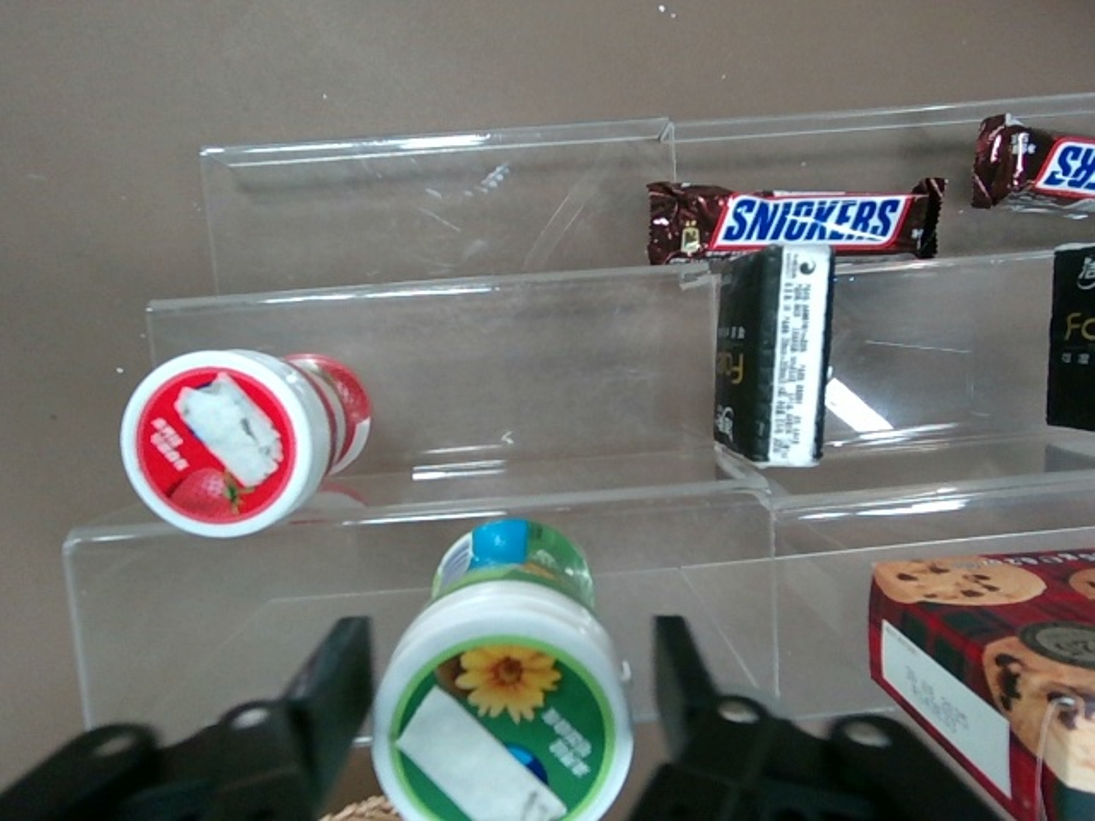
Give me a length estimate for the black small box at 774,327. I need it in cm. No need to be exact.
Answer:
7
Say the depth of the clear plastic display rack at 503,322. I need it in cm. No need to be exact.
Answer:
36
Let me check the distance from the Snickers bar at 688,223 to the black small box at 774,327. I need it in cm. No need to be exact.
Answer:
12
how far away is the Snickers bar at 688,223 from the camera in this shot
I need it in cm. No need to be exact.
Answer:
32
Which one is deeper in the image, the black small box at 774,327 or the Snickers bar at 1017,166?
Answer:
Snickers bar
